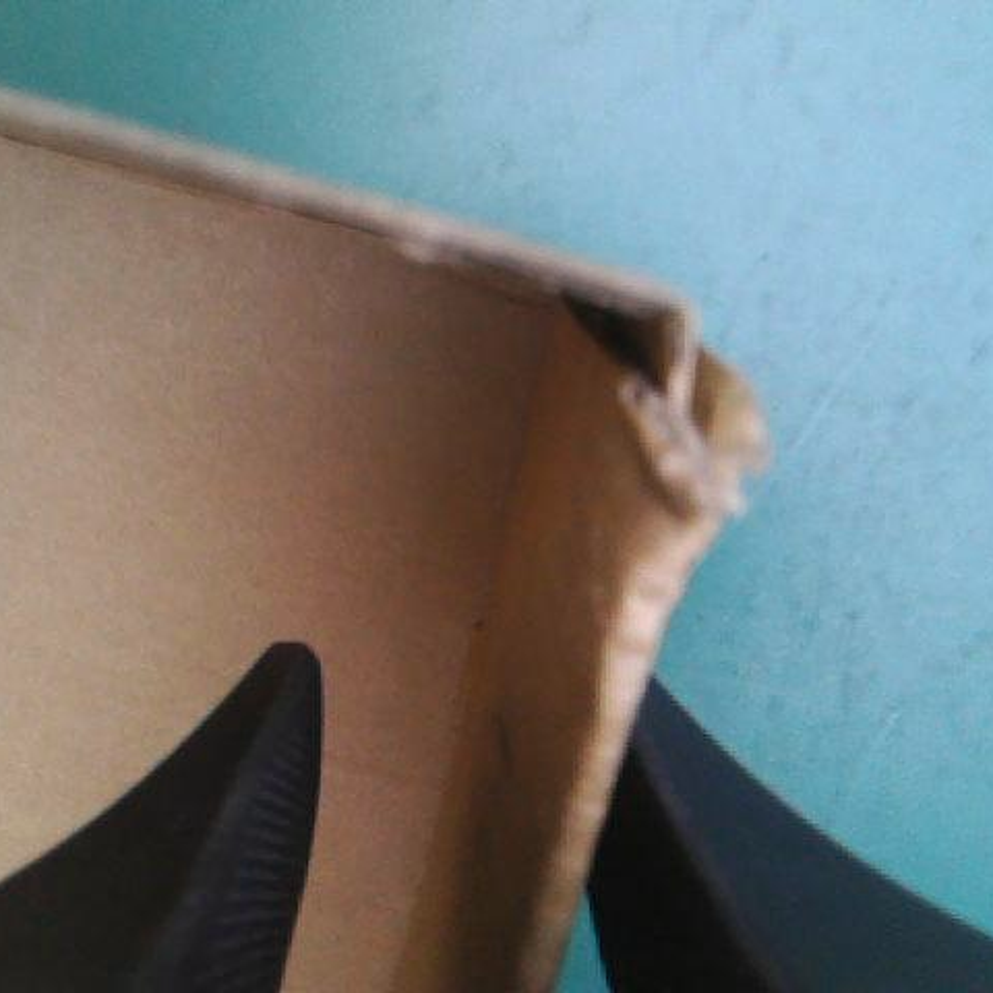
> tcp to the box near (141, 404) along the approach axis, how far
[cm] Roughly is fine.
6 cm
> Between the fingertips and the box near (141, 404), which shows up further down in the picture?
the fingertips
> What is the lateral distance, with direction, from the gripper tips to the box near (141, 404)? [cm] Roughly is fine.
left by 5 cm
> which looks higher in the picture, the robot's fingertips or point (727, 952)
the robot's fingertips
